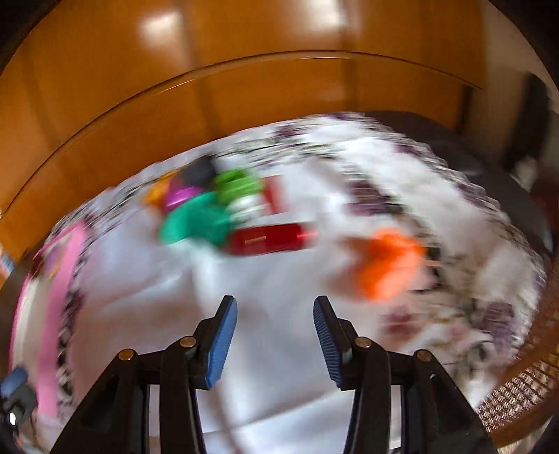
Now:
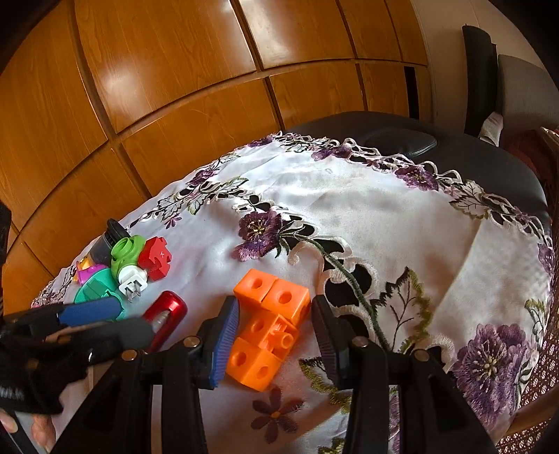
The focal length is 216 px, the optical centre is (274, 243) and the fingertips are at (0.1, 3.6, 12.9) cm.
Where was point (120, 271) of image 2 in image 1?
[235, 199]
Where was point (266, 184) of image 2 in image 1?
[361, 159]
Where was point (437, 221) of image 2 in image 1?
[479, 229]
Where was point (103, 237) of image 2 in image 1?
[199, 165]
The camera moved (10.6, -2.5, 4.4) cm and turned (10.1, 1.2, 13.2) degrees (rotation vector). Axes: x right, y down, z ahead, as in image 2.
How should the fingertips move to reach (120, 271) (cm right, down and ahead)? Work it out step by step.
Same point in image 1: (235, 199)
Lens distortion: too large to triangulate
Depth by eye ≈ 16.9 cm
Right of the camera ≈ -15.0 cm
Down from the camera ≈ 2.7 cm
Offset = (right, down, depth) − fingertips = (-15.0, 2.7, 16.9) − (0.1, 3.6, 12.9) = (-15.1, -0.9, 4.0) cm
Would closing now pinch that exact spot? no
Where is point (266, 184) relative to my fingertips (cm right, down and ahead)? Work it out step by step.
Same point in image 1: (361, 159)
Lens distortion: too large to triangulate
Depth by eye ≈ 26.3 cm
Right of the camera ≈ -1.1 cm
Down from the camera ≈ -7.4 cm
Offset = (right, down, depth) − fingertips = (-1.1, -7.4, 26.3) − (0.1, 3.6, 12.9) = (-1.2, -11.0, 13.4) cm
Would closing now pinch that exact spot? no
